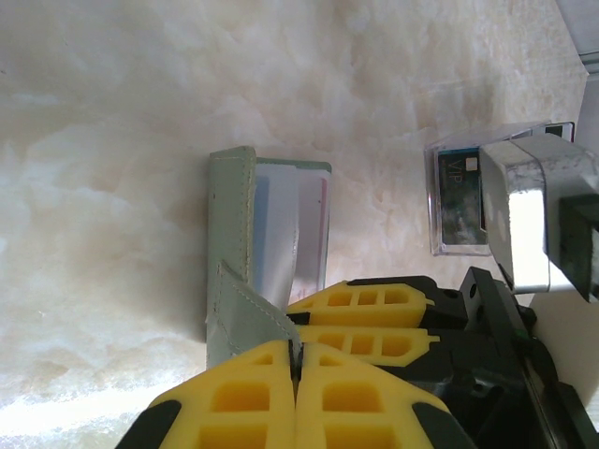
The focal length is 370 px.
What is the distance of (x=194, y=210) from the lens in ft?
0.603

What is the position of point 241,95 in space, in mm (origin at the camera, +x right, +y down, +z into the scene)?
(-27, -69, 192)

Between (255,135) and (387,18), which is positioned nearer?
(255,135)

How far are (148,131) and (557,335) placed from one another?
0.587 ft

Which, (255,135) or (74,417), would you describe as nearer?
(74,417)

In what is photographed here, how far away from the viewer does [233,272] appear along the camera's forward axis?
0.146 metres

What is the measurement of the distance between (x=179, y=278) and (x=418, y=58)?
0.251 m

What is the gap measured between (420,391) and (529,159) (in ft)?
0.248

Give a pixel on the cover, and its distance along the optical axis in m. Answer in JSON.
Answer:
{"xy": [230, 210], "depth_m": 0.151}

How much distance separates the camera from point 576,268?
96 mm

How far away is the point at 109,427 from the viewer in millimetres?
170

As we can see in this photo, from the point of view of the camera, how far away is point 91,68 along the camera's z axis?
14.5 centimetres

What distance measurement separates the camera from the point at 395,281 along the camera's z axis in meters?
0.163

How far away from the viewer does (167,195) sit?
173mm

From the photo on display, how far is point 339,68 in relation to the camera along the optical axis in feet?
0.776

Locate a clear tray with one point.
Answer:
(457, 201)

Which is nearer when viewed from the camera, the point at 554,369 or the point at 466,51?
the point at 554,369

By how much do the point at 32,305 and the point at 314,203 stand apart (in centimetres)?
15.1

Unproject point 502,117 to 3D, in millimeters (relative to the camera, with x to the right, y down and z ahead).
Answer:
(241, -127, 421)
